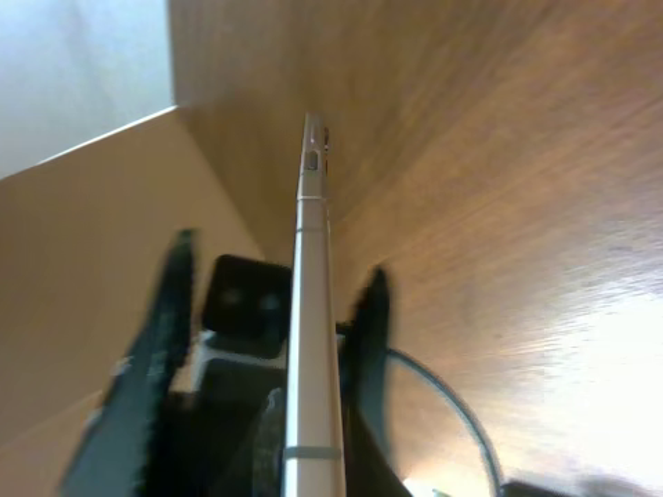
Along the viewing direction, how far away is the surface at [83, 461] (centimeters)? Looking through the camera, the surface at [83, 461] is about 11.6 cm away.
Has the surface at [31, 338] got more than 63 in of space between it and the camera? nope
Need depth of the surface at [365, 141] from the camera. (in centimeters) The surface at [365, 141] has a depth from the camera of 39.4 cm.
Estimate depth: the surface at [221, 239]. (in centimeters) Measured from the camera, the surface at [221, 239] is 83.3 cm away.
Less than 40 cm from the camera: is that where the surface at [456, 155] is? yep
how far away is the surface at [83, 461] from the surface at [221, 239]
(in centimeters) Going straight from the surface at [221, 239] to the surface at [83, 461] covers 73.5 cm.
